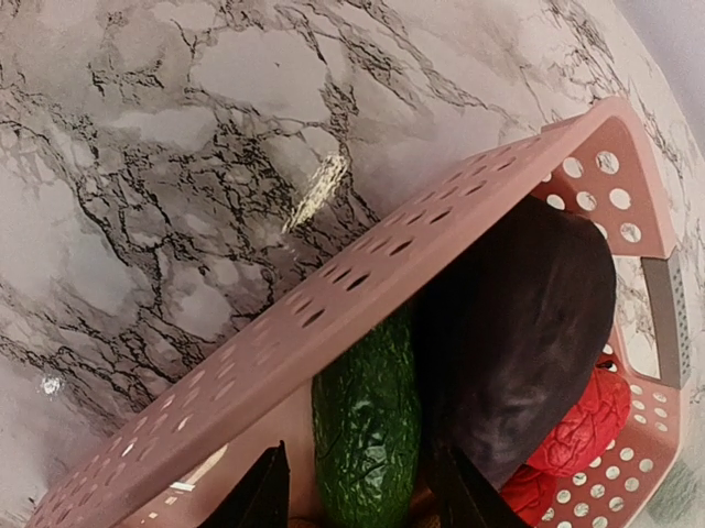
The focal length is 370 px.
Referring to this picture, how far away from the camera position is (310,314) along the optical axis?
86 millimetres

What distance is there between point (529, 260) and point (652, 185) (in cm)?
5.5

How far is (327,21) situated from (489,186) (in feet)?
0.367

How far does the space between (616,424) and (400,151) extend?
0.163 meters

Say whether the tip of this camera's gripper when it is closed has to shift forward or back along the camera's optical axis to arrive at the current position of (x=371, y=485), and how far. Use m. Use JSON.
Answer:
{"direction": "forward", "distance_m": 0.026}

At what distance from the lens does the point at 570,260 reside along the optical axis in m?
0.104

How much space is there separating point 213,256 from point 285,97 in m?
0.069

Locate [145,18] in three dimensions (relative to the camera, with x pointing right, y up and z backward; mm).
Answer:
(-87, 104, -110)

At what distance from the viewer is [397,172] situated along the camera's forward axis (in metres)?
0.155

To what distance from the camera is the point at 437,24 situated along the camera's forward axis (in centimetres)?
15.2

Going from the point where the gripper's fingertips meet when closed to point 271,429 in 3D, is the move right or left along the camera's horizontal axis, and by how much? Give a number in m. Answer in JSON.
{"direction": "left", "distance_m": 0.039}

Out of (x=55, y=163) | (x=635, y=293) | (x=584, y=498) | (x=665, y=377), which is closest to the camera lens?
(x=55, y=163)

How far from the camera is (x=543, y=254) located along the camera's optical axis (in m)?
0.103

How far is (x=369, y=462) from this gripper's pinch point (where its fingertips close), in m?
0.029

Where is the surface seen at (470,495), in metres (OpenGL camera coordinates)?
(0.023, -0.047, -0.065)

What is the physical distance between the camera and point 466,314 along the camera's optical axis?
113mm

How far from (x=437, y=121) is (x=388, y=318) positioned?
9.6 cm

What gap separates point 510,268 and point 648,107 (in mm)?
262

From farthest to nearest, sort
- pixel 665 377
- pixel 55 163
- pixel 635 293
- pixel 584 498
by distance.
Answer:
pixel 635 293
pixel 584 498
pixel 665 377
pixel 55 163

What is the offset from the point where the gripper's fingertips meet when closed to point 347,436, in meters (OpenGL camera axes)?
(-0.005, -0.003, -0.026)

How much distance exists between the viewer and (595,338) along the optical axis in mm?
106

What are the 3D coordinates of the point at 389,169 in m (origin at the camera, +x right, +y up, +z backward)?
(0.013, 0.043, -0.153)

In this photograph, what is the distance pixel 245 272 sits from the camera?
13.9cm

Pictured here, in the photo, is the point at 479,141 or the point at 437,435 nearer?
the point at 437,435

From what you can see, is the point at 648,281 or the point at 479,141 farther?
the point at 479,141

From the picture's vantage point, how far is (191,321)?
13.4 cm

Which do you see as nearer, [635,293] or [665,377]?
[665,377]
